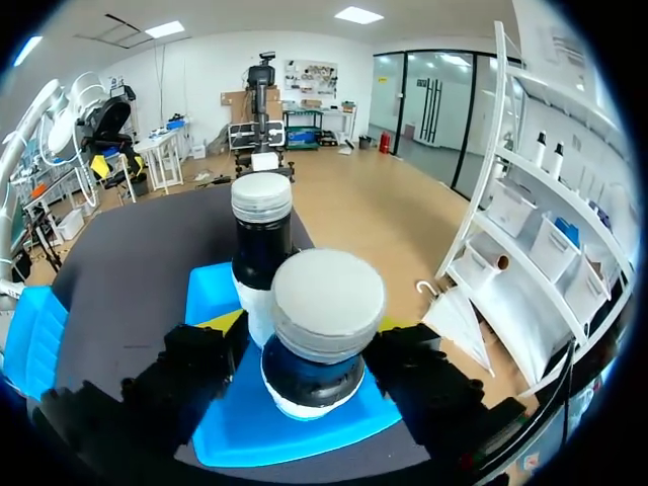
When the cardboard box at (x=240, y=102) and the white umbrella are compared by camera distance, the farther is the cardboard box.
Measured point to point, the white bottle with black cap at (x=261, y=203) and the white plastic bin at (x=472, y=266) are 135.3 cm apart.
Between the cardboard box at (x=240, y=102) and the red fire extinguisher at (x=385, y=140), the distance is 277.5 cm.
